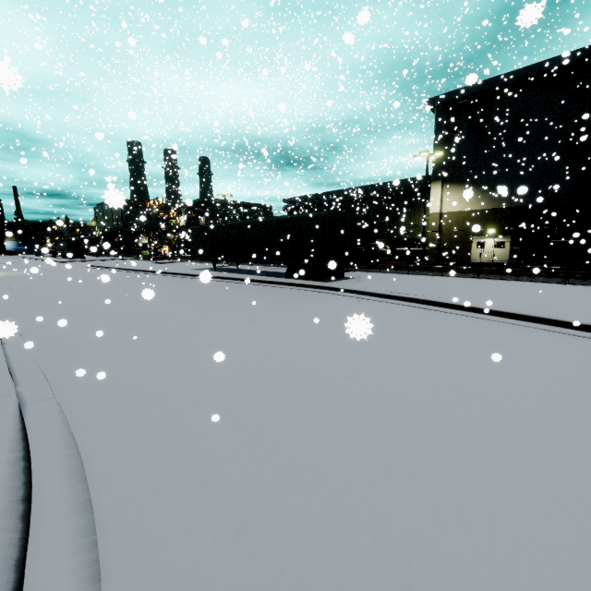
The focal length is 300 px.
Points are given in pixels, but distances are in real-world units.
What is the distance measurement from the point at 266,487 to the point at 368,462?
108 centimetres

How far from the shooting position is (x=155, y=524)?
246 cm

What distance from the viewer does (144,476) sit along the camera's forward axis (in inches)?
116

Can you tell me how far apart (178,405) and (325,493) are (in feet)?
8.24

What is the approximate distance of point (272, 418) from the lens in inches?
153

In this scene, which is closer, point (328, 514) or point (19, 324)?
point (328, 514)

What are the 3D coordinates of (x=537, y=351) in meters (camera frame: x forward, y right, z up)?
(6.09, 4.99, -1.15)

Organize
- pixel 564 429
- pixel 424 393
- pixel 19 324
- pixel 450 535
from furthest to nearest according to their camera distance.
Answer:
pixel 19 324 → pixel 424 393 → pixel 564 429 → pixel 450 535

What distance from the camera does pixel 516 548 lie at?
86.5 inches

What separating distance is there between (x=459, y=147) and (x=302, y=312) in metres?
28.0

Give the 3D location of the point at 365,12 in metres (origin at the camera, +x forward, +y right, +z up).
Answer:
(3.28, 0.77, 3.14)

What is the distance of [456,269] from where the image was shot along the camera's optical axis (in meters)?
20.6

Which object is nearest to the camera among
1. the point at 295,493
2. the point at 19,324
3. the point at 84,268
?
the point at 295,493

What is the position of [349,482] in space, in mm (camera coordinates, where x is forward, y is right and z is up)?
(2832, 518, -1792)

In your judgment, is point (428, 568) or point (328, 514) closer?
point (428, 568)

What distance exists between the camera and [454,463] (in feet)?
10.00

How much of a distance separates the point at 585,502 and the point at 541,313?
23.0 ft

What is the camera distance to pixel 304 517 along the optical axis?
248 centimetres

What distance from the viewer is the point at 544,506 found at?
254 centimetres

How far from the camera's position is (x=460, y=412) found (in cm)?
396

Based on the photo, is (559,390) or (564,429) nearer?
(564,429)

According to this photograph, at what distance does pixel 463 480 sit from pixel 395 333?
481 cm

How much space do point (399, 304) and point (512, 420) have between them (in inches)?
290
